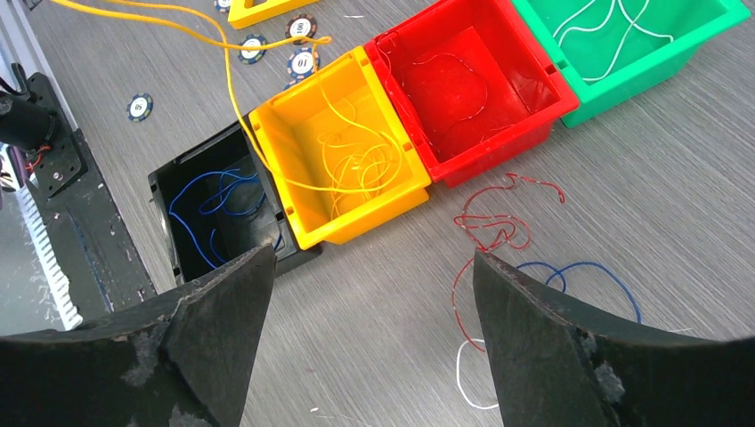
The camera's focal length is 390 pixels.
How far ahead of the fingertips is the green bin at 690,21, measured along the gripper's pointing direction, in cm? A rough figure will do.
Approx. 22 centimetres.
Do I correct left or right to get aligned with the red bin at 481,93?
Right.
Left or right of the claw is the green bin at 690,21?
Right.
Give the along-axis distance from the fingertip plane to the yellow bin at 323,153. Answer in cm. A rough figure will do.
Approx. 23 centimetres.
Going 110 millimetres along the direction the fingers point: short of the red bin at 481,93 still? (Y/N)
Y.
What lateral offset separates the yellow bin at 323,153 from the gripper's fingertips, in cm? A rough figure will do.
Left by 6 centimetres.
